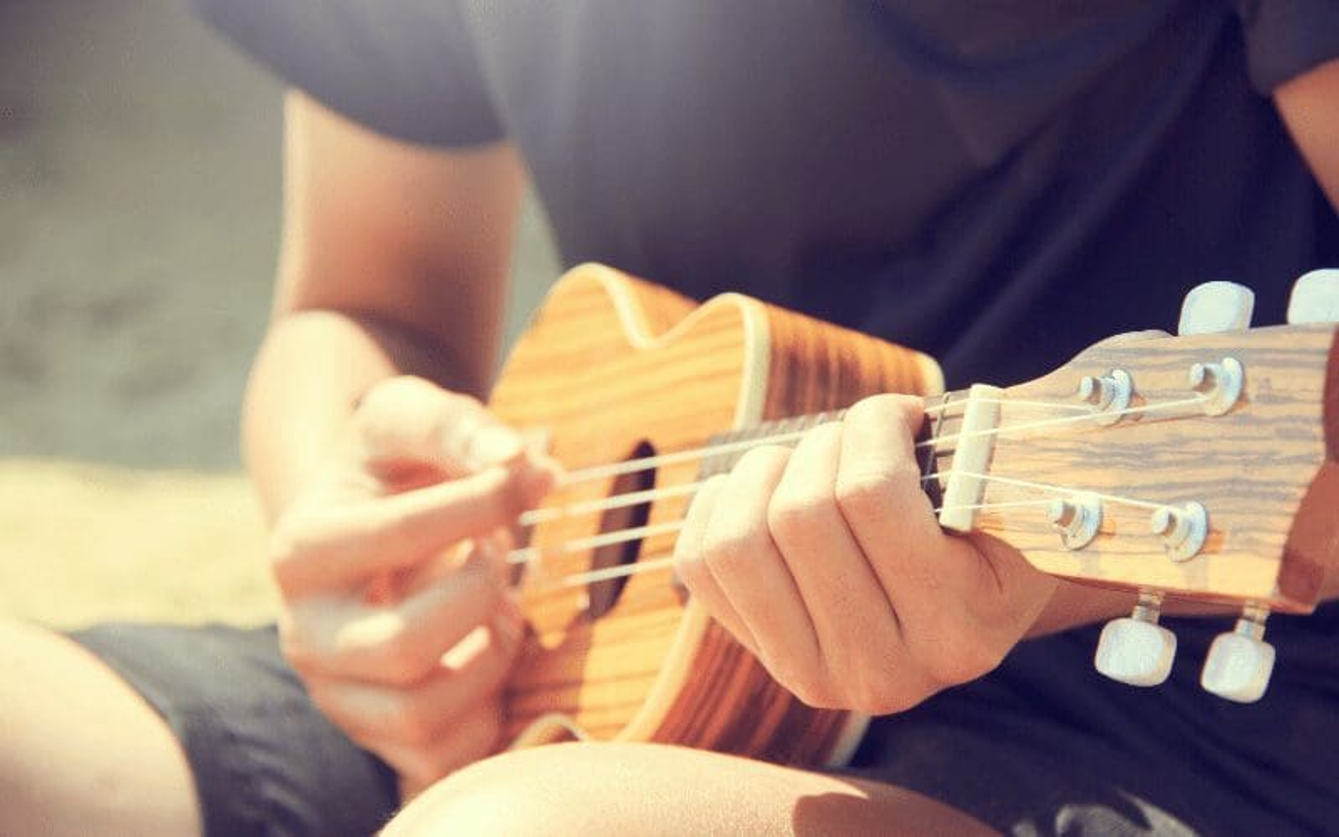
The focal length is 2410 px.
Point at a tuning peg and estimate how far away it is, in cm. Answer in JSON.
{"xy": [1241, 660], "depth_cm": 57.5}
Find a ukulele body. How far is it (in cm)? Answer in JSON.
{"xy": [645, 409], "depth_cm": 81.6}
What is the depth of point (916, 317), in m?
0.783
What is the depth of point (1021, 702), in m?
0.718
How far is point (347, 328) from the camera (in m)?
0.954
